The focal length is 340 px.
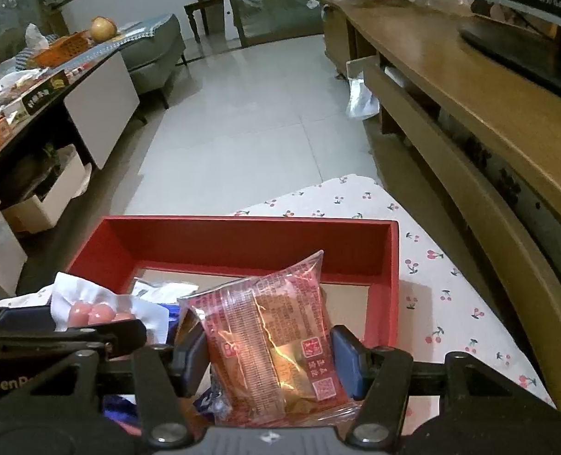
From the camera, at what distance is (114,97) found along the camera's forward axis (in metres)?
1.131

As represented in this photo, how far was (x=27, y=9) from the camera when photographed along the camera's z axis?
181.3cm

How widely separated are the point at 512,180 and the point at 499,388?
322mm

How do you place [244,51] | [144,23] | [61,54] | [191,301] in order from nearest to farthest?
[191,301]
[61,54]
[144,23]
[244,51]

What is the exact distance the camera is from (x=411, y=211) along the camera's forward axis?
0.571 meters

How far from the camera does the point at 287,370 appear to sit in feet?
0.413

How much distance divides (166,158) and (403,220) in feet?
3.234

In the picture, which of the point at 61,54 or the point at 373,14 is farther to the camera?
the point at 61,54

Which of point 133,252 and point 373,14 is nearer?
point 133,252

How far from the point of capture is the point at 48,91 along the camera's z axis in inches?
27.60

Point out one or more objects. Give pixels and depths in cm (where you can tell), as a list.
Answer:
- long wooden TV bench [497, 125]: 24.5 cm
- clear red-printed pastry pack [271, 342]

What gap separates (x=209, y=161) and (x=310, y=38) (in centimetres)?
157.8

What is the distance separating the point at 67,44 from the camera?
50.25 inches

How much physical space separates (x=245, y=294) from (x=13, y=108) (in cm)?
85.4

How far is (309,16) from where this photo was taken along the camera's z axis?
2.193 meters

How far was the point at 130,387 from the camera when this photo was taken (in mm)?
79

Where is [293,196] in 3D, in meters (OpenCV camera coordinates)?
(0.015, -0.036, 0.401)

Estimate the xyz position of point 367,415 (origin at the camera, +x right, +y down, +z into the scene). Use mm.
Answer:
(18, 38, 61)
